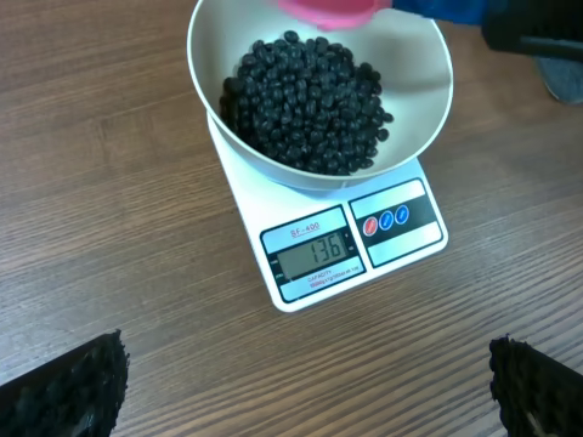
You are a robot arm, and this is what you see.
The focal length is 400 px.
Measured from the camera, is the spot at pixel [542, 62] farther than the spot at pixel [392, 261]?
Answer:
Yes
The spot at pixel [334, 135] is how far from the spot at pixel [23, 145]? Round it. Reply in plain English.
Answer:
23 cm
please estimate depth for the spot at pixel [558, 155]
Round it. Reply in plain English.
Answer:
Roughly 37 cm from the viewpoint.
